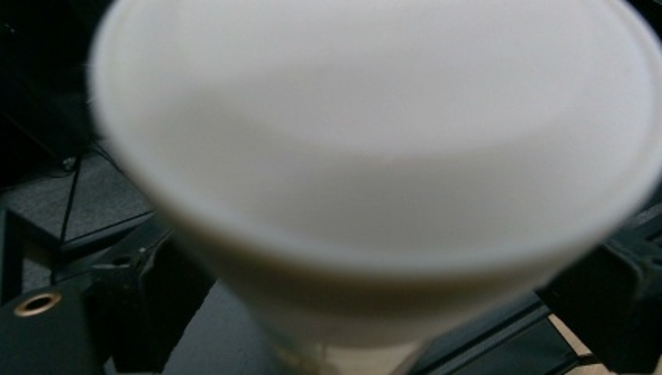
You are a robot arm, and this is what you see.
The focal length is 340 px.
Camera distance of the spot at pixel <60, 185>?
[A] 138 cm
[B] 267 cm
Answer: [A] 138 cm
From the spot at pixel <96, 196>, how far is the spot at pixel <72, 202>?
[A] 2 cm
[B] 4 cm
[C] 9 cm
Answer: [C] 9 cm
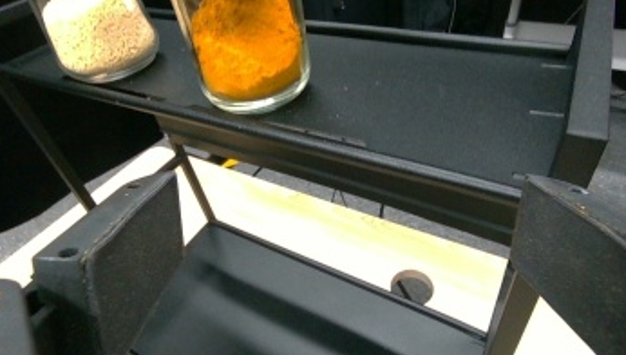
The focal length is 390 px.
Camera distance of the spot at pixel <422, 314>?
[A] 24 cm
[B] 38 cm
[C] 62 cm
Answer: [B] 38 cm
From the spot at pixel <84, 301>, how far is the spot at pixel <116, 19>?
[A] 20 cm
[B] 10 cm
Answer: [A] 20 cm
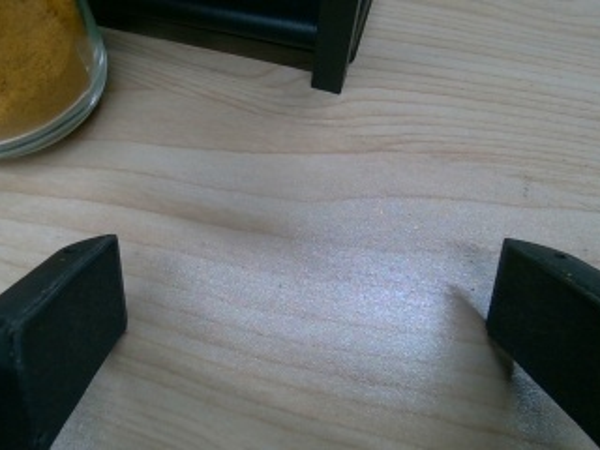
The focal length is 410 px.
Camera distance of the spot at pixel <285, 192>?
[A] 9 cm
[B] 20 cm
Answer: [A] 9 cm
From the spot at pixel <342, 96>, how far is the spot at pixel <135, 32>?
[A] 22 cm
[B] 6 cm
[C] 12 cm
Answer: [B] 6 cm
